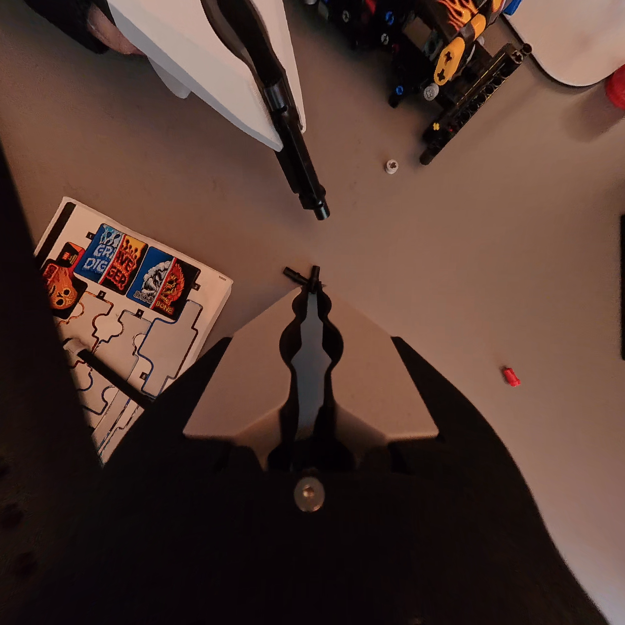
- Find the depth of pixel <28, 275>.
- The camera is separated from pixel <28, 275> by 138 millimeters.
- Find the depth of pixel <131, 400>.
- The camera is separated from pixel <131, 400> by 143 millimeters.
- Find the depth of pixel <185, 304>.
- The camera is separated from pixel <185, 304> by 148 millimeters.
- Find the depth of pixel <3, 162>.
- The camera is separated from pixel <3, 162> by 149 millimeters.
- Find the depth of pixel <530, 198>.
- The camera is separated from pixel <530, 198> by 171 millimeters.
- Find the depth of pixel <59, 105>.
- The camera is separated from pixel <59, 105> by 157 millimeters.
